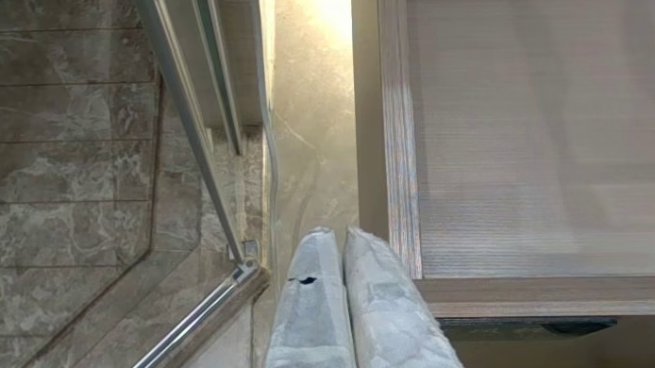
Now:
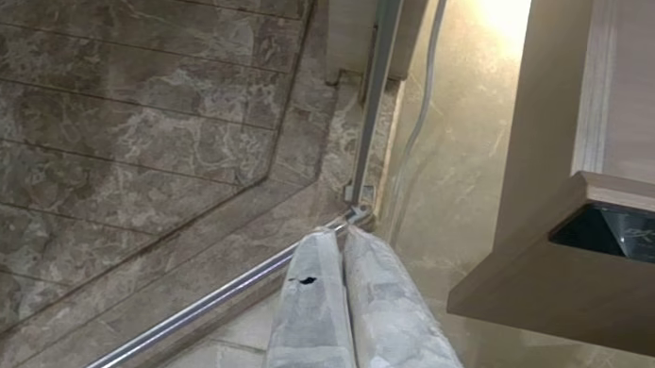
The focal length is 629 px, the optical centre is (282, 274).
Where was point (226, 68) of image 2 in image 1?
[86, 146]
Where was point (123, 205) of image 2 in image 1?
[8, 311]
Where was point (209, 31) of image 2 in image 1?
[63, 111]
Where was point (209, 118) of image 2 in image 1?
[79, 202]
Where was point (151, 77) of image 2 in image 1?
[12, 172]
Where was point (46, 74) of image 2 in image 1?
out of view
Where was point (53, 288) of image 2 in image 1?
out of view
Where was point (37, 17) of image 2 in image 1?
out of view
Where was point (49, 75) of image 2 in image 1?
out of view
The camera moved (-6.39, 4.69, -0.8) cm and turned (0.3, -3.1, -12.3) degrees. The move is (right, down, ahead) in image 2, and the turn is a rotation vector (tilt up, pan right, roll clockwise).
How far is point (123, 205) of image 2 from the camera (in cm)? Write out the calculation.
In image 1: (8, 311)
Lens distortion: small
With the camera's turn undone = (8, 311) rotated by (-0.3, 3.1, 12.3) degrees = (45, 259)
Parallax in x = 45 - 123 = -78 px
Pixels from centre = 45 - 282 = -237 px
Depth = (focal length * move right - pixels from centre * move ahead) / parallax = (629 * (-6.39) - (-237) * (-0.8)) / (-78) = (-4019.31 - 189.6) / (-78) = -4208.91 / (-78) = 54.0 cm
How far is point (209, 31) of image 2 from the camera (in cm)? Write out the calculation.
In image 1: (63, 111)
Lens distortion: small
With the camera's turn undone = (63, 111) rotated by (-0.3, 3.1, 12.3) degrees = (139, 78)
Parallax in x = 139 - 209 = -70 px
Pixels from centre = 139 - 282 = -143 px
Depth = (focal length * move right - pixels from centre * move ahead) / parallax = (629 * (-6.39) - (-143) * (-0.8)) / (-70) = (-4019.31 - 114.4) / (-70) = -4133.71 / (-70) = 59.1 cm
